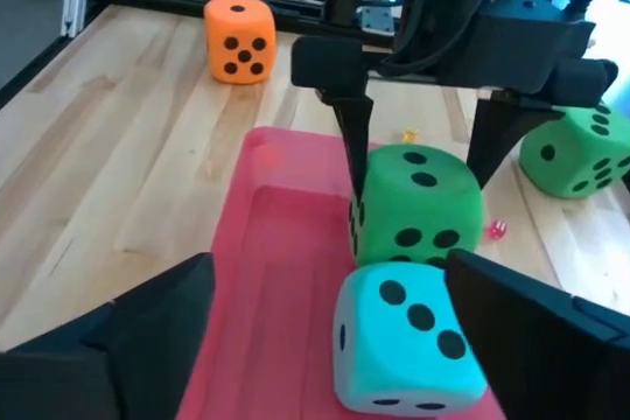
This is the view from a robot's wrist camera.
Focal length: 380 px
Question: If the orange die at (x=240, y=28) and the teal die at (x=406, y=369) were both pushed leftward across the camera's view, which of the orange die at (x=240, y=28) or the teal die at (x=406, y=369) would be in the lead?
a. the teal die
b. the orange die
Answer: b. the orange die

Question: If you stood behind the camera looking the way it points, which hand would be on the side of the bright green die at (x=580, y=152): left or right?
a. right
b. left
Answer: a. right

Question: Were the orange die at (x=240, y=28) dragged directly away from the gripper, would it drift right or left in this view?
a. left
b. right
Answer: a. left

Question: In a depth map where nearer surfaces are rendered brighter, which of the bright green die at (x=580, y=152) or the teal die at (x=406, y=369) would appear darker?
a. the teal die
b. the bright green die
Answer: b. the bright green die

